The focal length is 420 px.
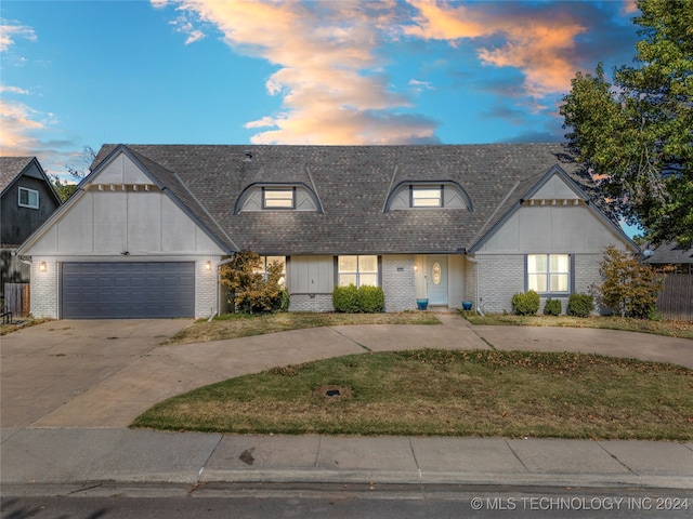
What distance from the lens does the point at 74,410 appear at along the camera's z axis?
7.49 meters

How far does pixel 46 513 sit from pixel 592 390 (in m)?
9.14

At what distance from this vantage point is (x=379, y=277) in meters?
19.3

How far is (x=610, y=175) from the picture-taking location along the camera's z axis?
1995 cm

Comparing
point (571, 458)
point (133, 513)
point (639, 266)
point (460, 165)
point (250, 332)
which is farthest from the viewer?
point (460, 165)

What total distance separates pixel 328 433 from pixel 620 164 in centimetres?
1894

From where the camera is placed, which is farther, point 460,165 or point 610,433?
point 460,165

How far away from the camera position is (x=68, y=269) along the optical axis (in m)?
17.4

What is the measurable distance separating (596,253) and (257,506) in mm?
18328

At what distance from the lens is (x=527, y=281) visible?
18.5m

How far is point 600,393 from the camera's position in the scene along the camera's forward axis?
8.32 meters

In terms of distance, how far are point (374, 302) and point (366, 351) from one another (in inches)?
268

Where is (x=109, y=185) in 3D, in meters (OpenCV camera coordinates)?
(-9.71, -3.05, 17.20)

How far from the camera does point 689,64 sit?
17203 mm

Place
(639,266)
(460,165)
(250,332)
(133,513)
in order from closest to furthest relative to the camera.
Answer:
(133,513) → (250,332) → (639,266) → (460,165)

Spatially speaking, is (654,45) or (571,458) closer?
(571,458)

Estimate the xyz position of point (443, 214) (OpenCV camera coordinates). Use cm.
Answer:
(472, -219, 2041)

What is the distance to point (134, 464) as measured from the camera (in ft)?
18.3

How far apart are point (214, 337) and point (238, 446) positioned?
7952 mm

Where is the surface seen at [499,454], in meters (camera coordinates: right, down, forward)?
(2.13, 2.72, 5.82)

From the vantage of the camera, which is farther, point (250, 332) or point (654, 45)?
point (654, 45)

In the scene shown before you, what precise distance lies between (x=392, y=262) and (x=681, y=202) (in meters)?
12.7

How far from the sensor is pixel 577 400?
789 cm
